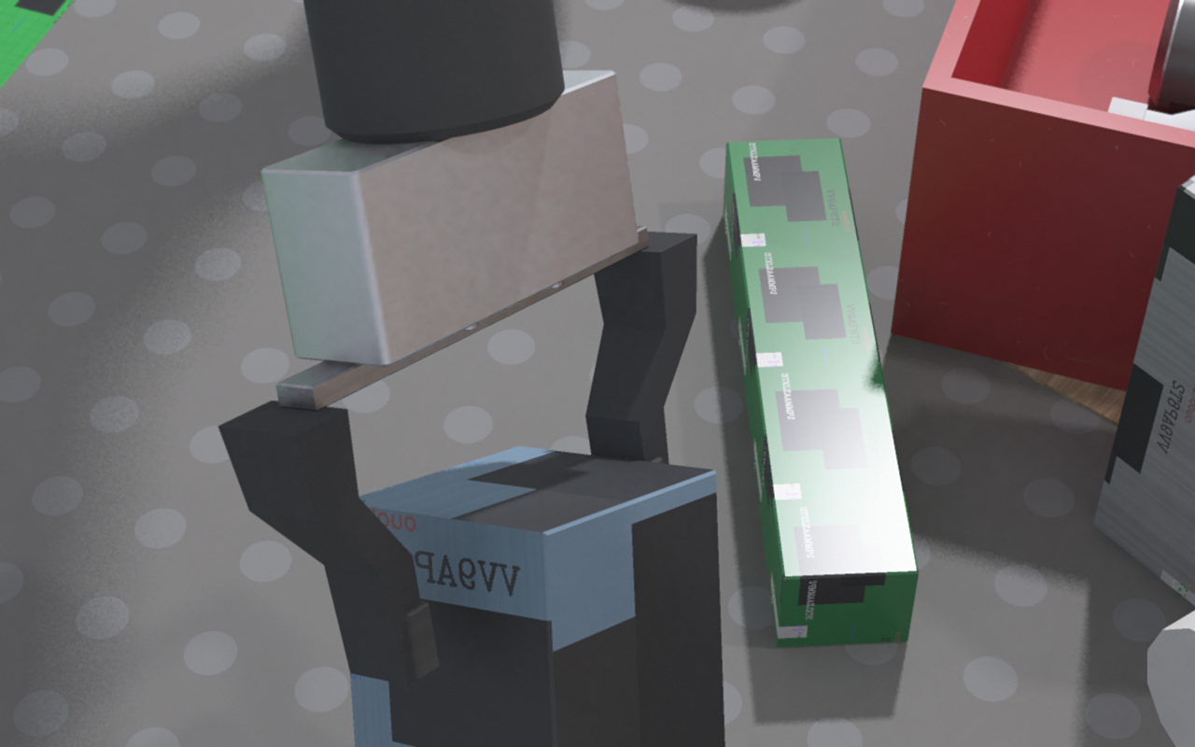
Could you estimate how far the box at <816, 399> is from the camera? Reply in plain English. 78.0 centimetres or so.
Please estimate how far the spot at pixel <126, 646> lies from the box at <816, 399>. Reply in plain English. Estimated: 24.5 centimetres.
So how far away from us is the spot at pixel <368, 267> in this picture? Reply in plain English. Around 51.3 centimetres.
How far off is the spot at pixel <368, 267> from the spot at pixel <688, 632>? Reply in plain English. Approximately 14.2 centimetres.
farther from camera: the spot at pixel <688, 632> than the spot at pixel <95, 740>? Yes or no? no
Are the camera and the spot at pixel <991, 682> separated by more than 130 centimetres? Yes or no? no
